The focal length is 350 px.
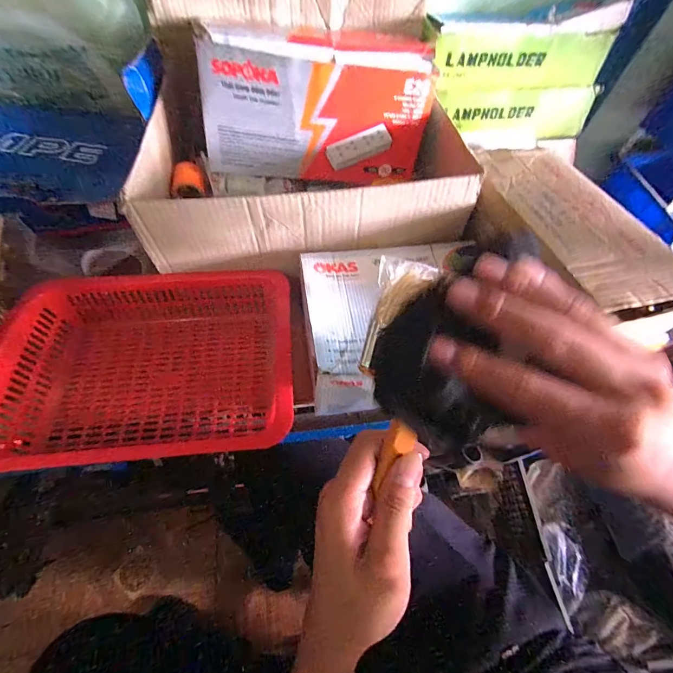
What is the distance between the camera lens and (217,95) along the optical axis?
376 mm

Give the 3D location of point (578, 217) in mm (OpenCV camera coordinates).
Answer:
(240, -118, 348)

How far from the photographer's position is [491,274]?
196mm

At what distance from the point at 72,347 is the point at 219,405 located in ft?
0.610

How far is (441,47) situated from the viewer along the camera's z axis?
438 mm

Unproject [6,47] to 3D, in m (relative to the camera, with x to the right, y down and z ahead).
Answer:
(-0.393, -0.344, 0.419)

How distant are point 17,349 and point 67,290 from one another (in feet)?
0.292

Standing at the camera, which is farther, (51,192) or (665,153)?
(665,153)

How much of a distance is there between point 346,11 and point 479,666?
77.3 cm

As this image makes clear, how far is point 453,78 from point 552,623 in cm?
66.6

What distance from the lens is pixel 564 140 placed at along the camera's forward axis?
1.767 ft

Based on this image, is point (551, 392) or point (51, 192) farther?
point (51, 192)

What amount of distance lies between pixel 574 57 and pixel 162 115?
0.529 metres

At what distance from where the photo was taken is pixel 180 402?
381 millimetres

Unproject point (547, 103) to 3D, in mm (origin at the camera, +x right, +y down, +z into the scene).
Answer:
(302, -333, 503)

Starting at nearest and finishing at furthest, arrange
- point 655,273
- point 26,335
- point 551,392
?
point 551,392 → point 655,273 → point 26,335

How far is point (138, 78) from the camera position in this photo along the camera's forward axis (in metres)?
0.364

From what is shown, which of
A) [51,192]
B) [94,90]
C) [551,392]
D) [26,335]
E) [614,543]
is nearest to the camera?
[551,392]

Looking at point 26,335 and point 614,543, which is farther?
point 614,543

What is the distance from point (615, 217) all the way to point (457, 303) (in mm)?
285

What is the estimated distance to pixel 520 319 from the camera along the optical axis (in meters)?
0.180

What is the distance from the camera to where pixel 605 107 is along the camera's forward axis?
2.348ft

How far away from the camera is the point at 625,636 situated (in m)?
0.734
